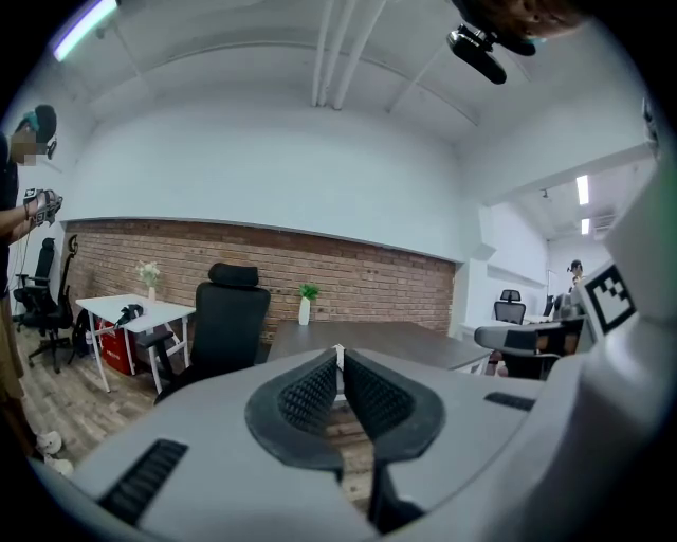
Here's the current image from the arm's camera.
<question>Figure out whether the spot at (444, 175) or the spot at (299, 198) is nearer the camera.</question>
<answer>The spot at (299, 198)</answer>
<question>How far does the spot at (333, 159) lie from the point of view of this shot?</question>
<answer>121 cm</answer>
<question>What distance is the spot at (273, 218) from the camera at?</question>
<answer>107 cm</answer>
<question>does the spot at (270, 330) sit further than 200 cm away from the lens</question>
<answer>No</answer>
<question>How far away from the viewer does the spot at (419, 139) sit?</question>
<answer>152 cm</answer>
